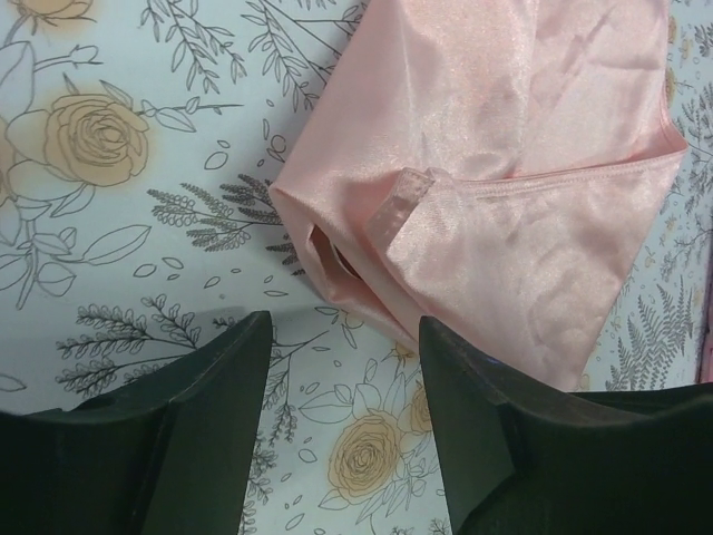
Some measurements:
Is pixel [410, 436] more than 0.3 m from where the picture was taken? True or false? False
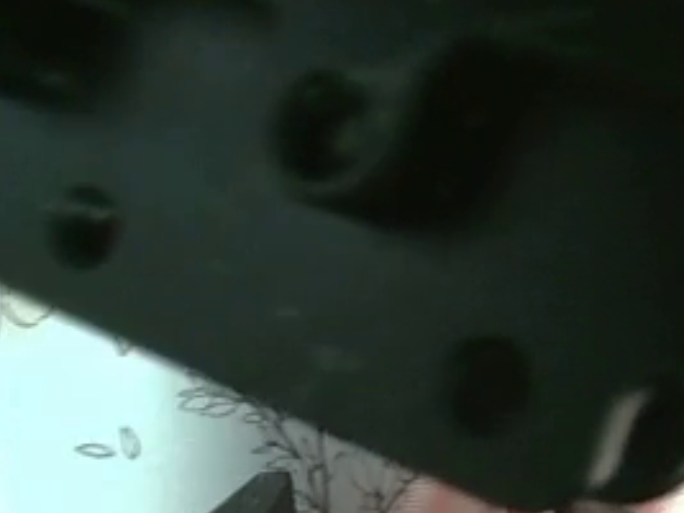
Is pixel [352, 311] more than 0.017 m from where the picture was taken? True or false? True
